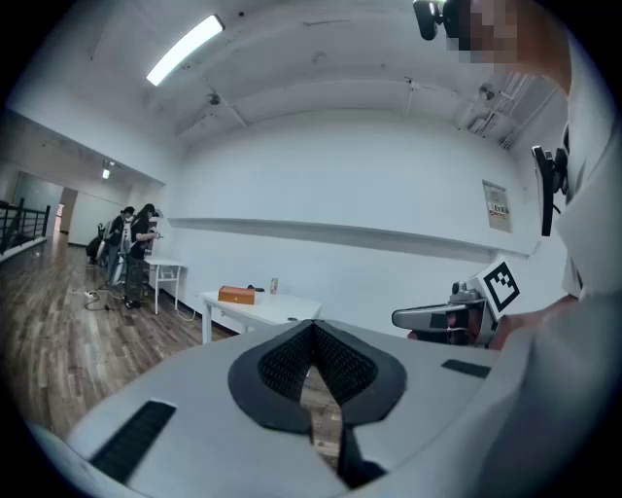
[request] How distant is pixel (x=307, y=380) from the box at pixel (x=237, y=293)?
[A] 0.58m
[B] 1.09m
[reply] [B]
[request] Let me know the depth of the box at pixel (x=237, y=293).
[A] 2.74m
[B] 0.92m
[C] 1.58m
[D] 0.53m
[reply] [B]
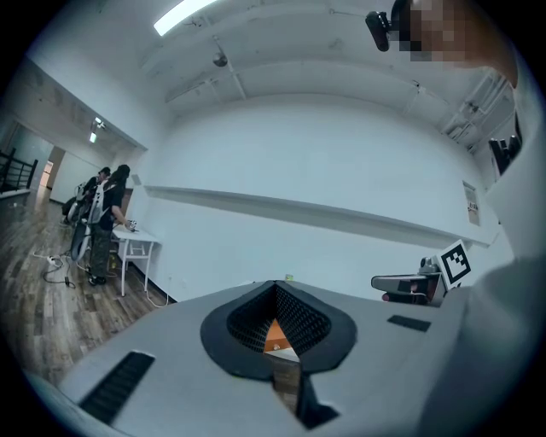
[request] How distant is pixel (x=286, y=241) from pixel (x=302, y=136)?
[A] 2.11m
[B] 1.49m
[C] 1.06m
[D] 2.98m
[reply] [C]
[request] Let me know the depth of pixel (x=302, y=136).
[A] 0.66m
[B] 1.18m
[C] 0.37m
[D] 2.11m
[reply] [B]
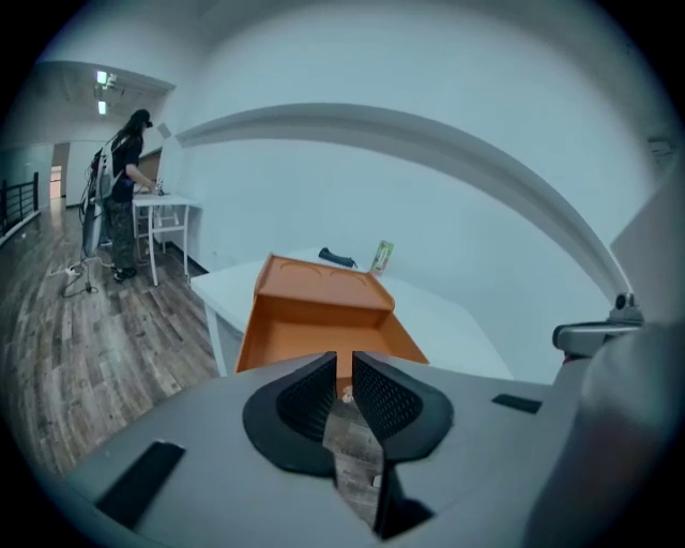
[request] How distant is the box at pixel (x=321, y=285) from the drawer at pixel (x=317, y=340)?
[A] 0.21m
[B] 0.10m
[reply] [B]
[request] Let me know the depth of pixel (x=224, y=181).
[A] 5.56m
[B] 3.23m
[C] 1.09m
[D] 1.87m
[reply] [C]
